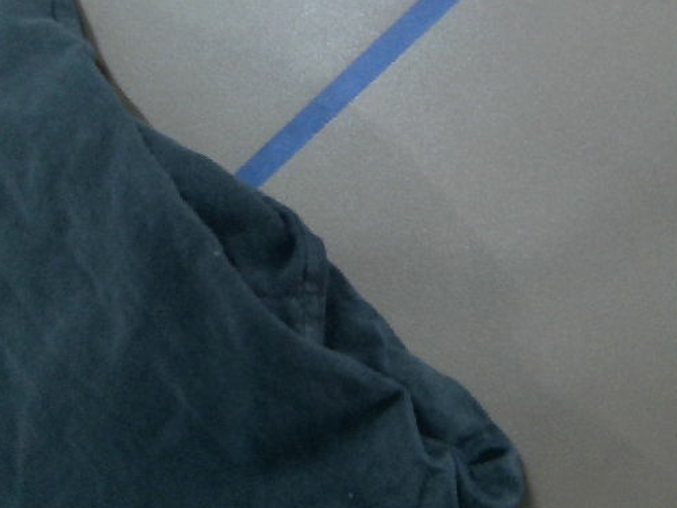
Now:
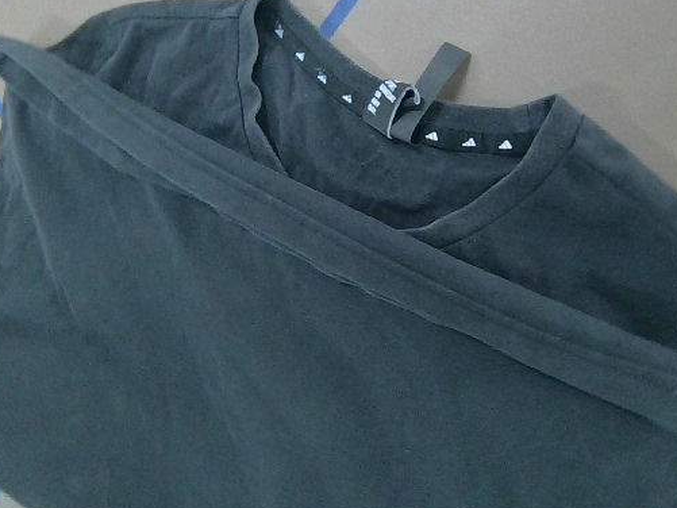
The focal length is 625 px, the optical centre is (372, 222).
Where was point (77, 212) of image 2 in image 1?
out of view
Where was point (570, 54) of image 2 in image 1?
[595, 391]
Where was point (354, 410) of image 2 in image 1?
out of view
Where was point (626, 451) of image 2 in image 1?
out of view
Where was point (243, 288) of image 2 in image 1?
out of view
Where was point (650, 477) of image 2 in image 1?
out of view
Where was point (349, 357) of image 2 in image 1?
out of view
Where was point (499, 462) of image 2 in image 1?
out of view
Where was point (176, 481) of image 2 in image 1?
out of view
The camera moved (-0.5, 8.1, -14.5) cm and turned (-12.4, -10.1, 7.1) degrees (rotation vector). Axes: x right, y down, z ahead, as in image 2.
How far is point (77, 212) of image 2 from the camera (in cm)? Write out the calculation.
Match in image 1: out of view, so can't triangulate
Depth by eye ~ 41.9 cm
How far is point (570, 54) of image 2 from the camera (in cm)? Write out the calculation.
Match in image 1: (595, 391)
Lens distortion: small
Corrected for the turn = (595, 391) rotated by (12.4, 10.1, -7.1) degrees = (732, 223)
Disparity in y = 223 - 54 = 169 px
Pixels from centre = 223 - 222 = 1 px
Depth = (focal length * move down - pixels from centre * move ahead) / disparity = (625 * 8.1 - 1 * (-14.5)) / 169 = (5062.5 - (-14.5)) / 169 = 5077 / 169 = 30.0 cm
